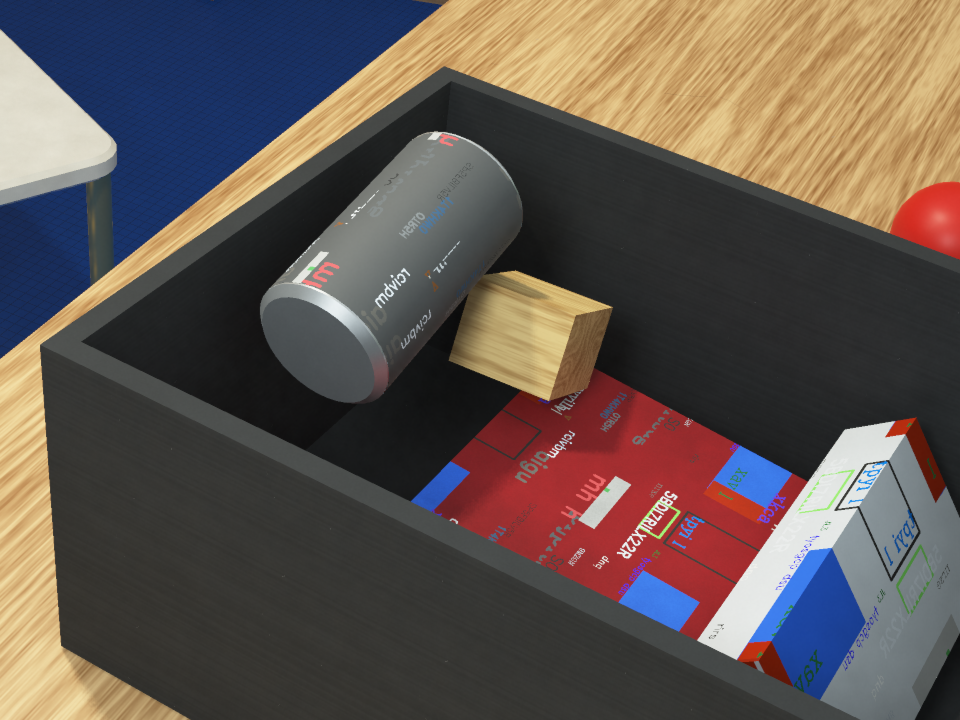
Question: Find the depth of the block near (x=530, y=334).
Answer: 79.3 cm

Question: Depth reading at the surface at (x=658, y=629)?
Answer: 58.1 cm

Question: what is distance of the can near (x=392, y=268) to the camera
Answer: 72.7 cm

